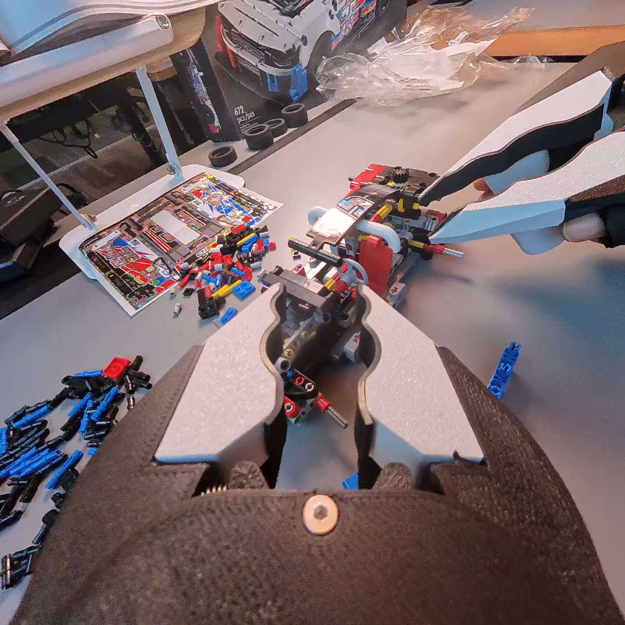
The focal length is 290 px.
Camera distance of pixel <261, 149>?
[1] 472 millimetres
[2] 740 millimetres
1
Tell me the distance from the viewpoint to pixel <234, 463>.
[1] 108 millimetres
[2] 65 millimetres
2
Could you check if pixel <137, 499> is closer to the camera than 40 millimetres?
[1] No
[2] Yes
1
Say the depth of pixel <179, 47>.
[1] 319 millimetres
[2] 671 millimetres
1
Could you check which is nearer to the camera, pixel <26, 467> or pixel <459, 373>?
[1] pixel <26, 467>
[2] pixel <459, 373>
2
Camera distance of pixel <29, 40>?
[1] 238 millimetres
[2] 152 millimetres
1
